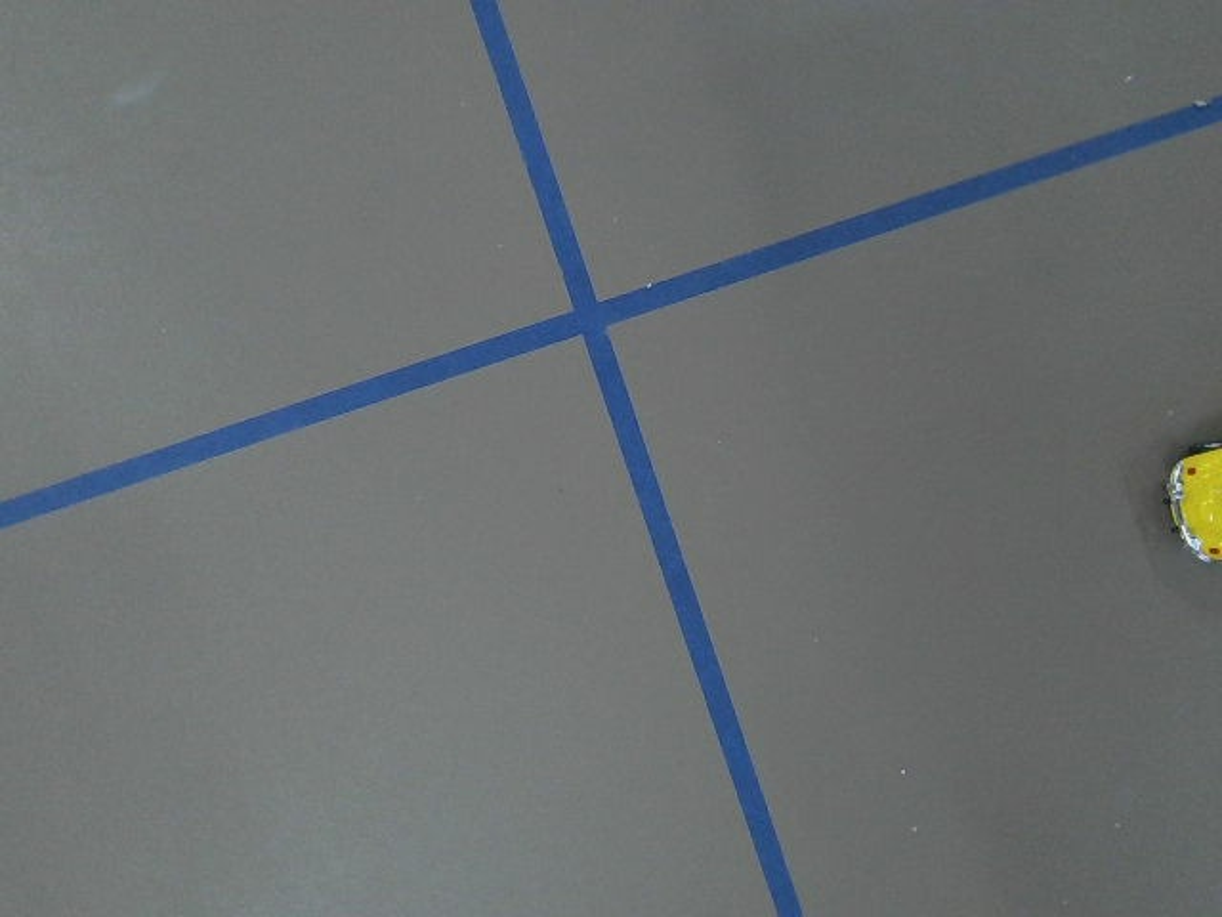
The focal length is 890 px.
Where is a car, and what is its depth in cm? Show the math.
Location: (1200, 509)
Opposite edges: (1193, 451), (1193, 553)
Span in the image = 553 - 451 = 102 px
Physical span ≈ 4.0 cm
Distance = focal length · physical span / span in the image = 890 · 4.0 / 102 = 34.9 cm
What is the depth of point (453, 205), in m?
0.360
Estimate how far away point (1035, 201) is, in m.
0.363
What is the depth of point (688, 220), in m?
0.361
